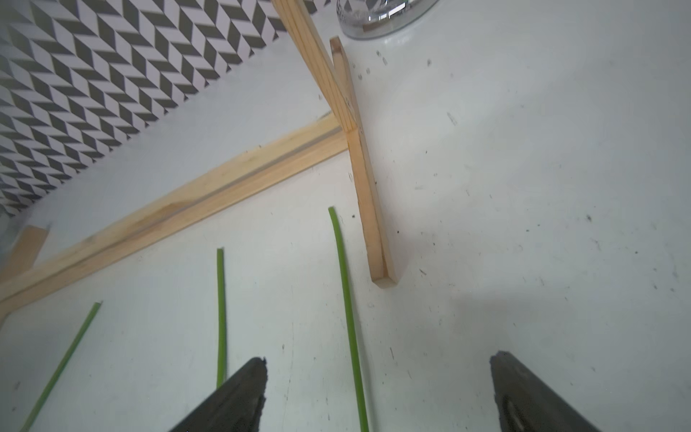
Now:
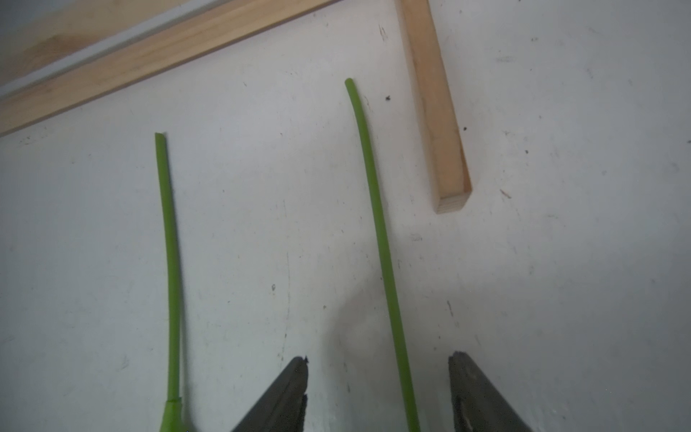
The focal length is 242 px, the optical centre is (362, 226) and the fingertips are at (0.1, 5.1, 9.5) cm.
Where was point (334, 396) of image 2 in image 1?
[319, 424]
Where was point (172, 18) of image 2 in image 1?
[232, 183]
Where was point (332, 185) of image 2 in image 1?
[320, 274]
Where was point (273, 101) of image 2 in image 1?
[287, 223]
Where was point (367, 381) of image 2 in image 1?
[341, 411]
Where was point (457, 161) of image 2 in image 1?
[380, 258]
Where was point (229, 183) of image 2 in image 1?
[259, 277]
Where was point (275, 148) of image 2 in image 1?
[287, 252]
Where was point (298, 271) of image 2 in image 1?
[299, 334]
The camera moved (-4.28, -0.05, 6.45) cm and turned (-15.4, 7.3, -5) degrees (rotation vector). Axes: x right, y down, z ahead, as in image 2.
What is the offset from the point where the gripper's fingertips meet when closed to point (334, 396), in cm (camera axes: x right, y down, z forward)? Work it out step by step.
Match in image 1: (319, 424)
Lens distortion: small
With the camera's turn undone = (319, 424) rotated by (15.4, -7.3, 5) degrees = (283, 333)
Shift in y = 333 - 396 = -63 px
Pixels from centre = 333 - 226 = 107 px
Depth = (focal length * move down - pixels from centre * move ahead) / shift = (242 * (-0.05) - 107 * 6.45) / (-63) = (-12.1 - 690.15) / (-63) = -702.25 / (-63) = 11.1 cm
Right of the camera: about -1.3 cm
Down from the camera: about 7.3 cm
From the fingertips = (right, down, depth) - fingertips = (-1.3, 7.3, 11.1) - (0.1, 5.1, 9.5) = (-1.4, 2.2, 1.6) cm
Would closing now pinch that exact spot? no
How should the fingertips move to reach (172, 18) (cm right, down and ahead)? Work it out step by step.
Match in image 1: (232, 183)
Lens distortion: small, but non-square pixels can throw off triangulation
Depth by eye: about 14.3 cm
Right of the camera: about -11.3 cm
Down from the camera: about -11.5 cm
From the fingertips = (right, down, depth) - fingertips = (-11.3, -11.5, 14.3) - (0.1, 5.1, 9.5) = (-11.4, -16.6, 4.8) cm
Would closing now pinch that exact spot? no
